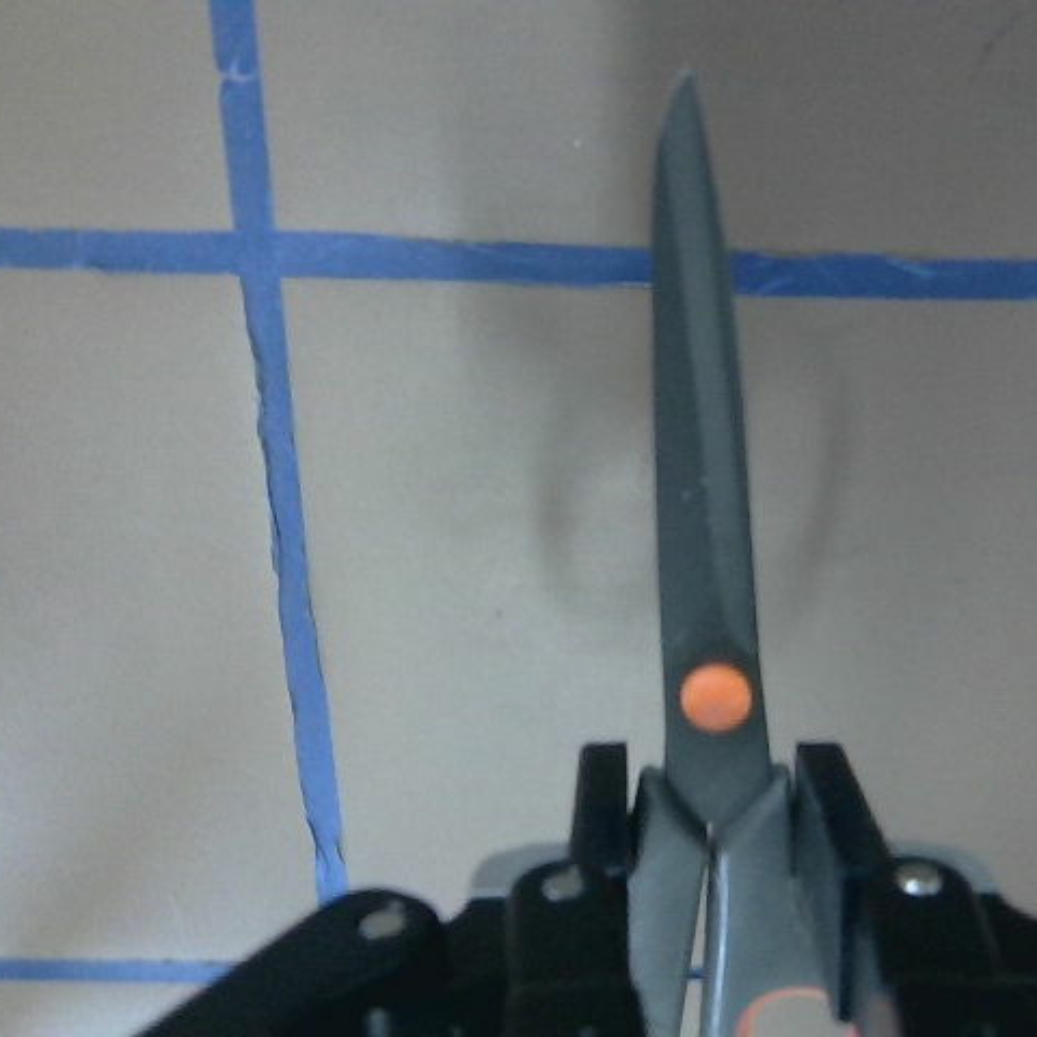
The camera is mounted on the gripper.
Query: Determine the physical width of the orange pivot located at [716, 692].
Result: 0.4 inches
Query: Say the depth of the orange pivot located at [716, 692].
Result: 5.7 inches
